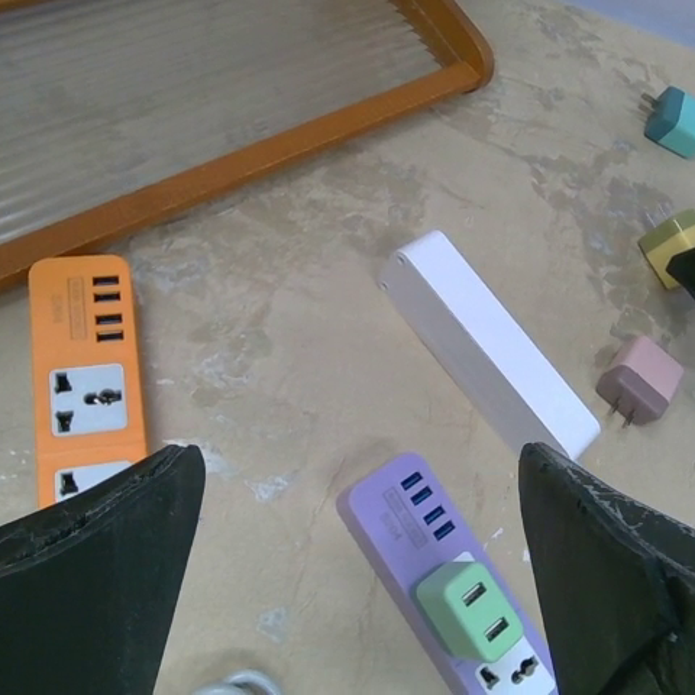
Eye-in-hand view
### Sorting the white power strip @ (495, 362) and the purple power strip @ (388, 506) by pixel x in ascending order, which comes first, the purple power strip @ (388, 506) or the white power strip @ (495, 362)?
The purple power strip

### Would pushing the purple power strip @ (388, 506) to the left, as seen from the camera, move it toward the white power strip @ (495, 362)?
No

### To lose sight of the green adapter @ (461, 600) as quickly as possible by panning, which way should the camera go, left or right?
Left

